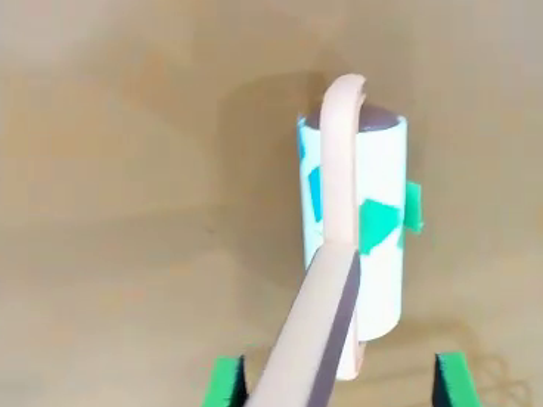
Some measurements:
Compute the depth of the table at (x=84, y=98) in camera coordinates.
I'd estimate 0.233 meters.

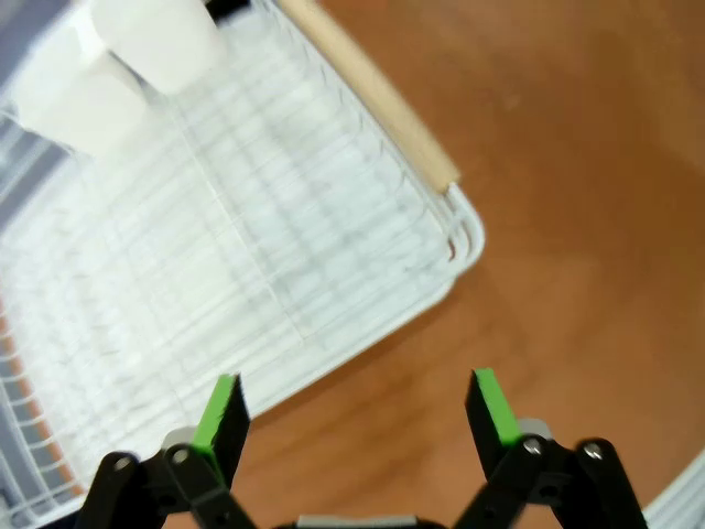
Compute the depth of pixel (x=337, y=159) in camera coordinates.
I'd estimate 0.307 meters.

